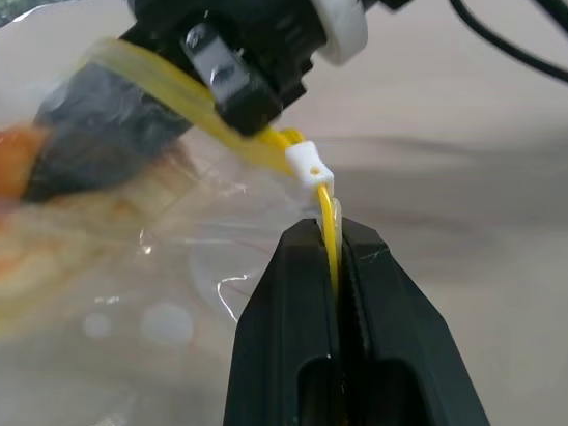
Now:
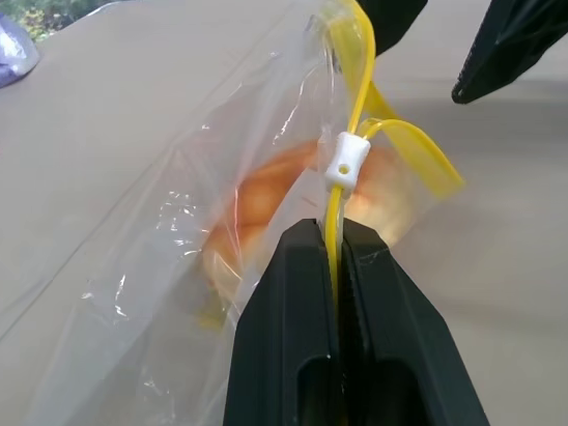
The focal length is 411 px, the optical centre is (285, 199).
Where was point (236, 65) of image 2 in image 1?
hidden
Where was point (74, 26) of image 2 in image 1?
[0, 32]
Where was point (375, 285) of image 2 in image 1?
on the gripper
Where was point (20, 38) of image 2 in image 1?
out of view
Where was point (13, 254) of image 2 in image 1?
out of view
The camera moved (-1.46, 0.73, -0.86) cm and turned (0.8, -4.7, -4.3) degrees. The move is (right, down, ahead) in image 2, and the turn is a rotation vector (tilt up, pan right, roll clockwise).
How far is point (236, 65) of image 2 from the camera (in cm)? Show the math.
Match in image 1: hidden, so can't triangulate
Estimated depth ≈ 36.7 cm
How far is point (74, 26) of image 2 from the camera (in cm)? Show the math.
Match in image 1: (0, 32)
Lens distortion: small
Without the rotation = (0, 32) rotated by (-0.8, 4.7, 4.3) degrees = (61, 28)
Disparity in x = 61 - 74 = -13 px
Pixels from centre = 61 - 285 = -224 px
Depth = (focal length * move right - pixels from centre * move ahead) / disparity = (411 * (-1.46) - (-224) * (-0.86)) / (-13) = (-600.06 - 192.64) / (-13) = -792.7 / (-13) = 61.0 cm
